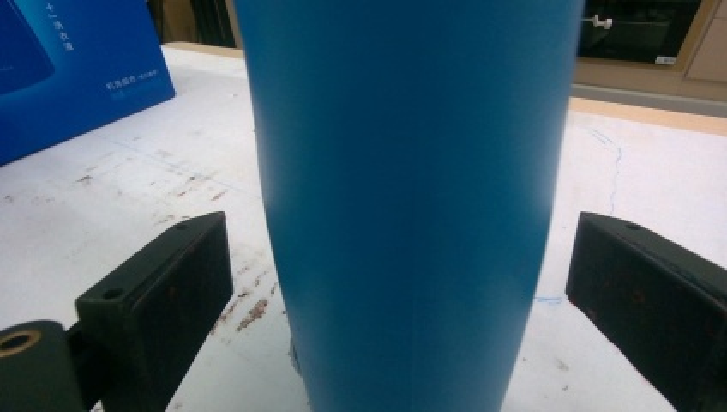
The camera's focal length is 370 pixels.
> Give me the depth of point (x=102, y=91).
About 33.7 cm from the camera.
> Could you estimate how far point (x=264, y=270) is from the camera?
I'd say 18.7 cm.
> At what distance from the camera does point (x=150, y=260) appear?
Looks like 7.1 cm.
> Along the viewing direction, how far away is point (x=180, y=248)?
I'd estimate 7.5 cm.
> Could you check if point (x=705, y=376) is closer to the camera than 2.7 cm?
No.
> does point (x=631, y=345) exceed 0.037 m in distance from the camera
Yes.
